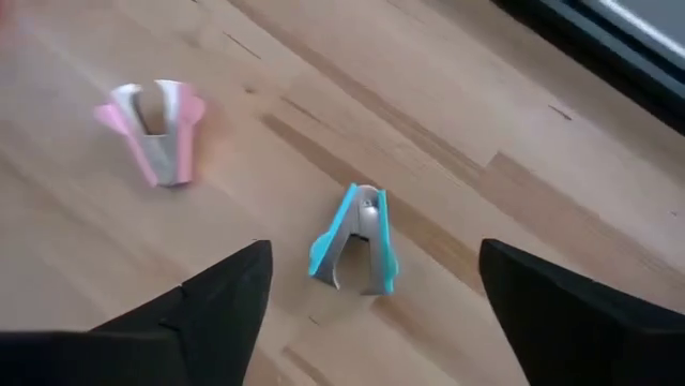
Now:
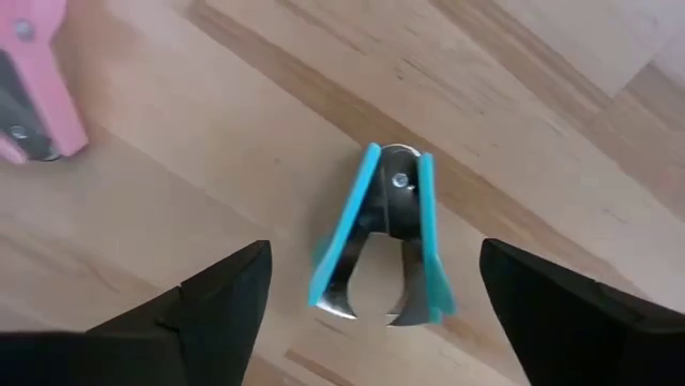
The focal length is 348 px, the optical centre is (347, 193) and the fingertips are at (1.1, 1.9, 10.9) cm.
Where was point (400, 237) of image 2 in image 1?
[366, 238]
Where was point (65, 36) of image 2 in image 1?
[200, 126]
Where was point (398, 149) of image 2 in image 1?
[367, 188]
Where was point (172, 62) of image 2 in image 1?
[249, 142]
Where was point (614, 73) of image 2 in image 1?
[482, 156]
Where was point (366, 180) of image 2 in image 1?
[347, 203]
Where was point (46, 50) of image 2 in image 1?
[190, 129]
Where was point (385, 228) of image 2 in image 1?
[357, 233]
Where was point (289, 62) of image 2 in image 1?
[310, 144]
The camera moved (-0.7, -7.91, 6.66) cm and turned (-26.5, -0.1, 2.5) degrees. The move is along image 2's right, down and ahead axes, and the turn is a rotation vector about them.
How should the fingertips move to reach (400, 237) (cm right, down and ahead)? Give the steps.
In image 1: (366, 238)
Lens distortion: small
Without the rotation = (366, 238) rotated by (26.5, 0.1, -2.5) degrees = (366, 71)
Parallax in y = 71 − 237 = -166 px
Pixels from centre = 71 − 193 = -122 px
Depth = (focal length × move down − pixels from centre × move ahead) ÷ parallax = (348 × (-7.91) − (-122) × 6.66) ÷ (-166) = (-2752.68 − (-812.52)) ÷ (-166) = -1940.16 ÷ (-166) = 11.7 cm
Right of the camera = (x − centre x) × depth ÷ focal length = (400 − 347) × 11.7 ÷ 348 = 1.8 cm
Down from the camera = (y − centre y) × depth ÷ focal length = (237 − 193) × 11.7 ÷ 348 = 1.5 cm
Offset = (right, down, depth) − fingertips = (1.8, 1.5, 11.7) − (1.1, 1.9, 10.9) = (0.7, -0.4, 0.8) cm
Between the fingers? maybe
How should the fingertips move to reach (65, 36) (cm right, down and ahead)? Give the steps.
In image 1: (200, 126)
Lens distortion: small
Without the rotation = (200, 126) rotated by (26.5, 0.1, -2.5) degrees = (160, -64)
Parallax in y = -64 − 36 = -100 px
Pixels from centre = -64 − 193 = -257 px
Depth = (focal length × move down − pixels from centre × move ahead) ÷ parallax = (348 × (-7.91) − (-257) × 6.66) ÷ (-100) = (-2752.68 − (-1711.62)) ÷ (-100) = -1041.06 ÷ (-100) = 10.4 cm
Right of the camera ≈ -8.6 cm
Down from the camera ≈ -4.7 cm
Offset = (right, down, depth) − fingertips = (-8.6, -4.7, 10.4) − (1.1, 1.9, 10.9) = (-9.7, -6.6, -0.5) cm
Between the fingers? no
